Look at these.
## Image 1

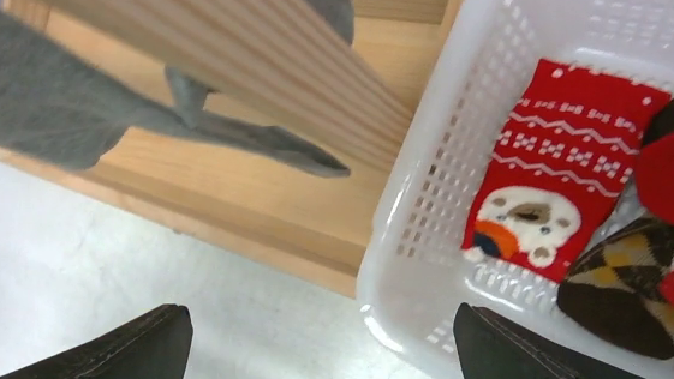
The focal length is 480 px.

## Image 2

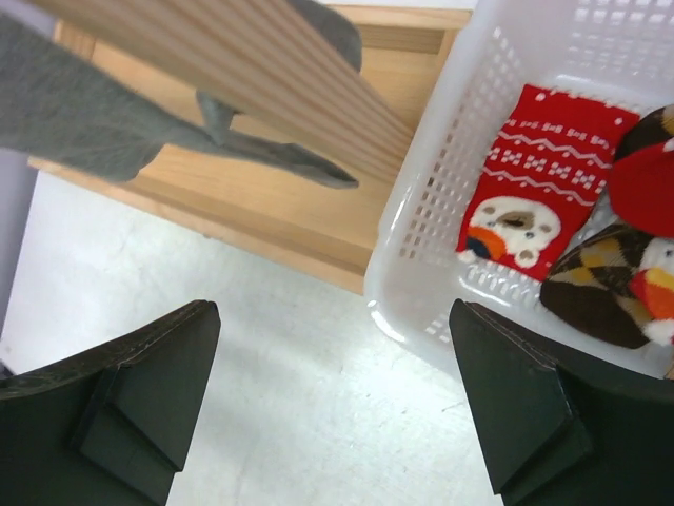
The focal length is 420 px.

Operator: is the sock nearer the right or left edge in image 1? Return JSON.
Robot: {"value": "right"}
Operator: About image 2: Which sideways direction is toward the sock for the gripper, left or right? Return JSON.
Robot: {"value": "right"}
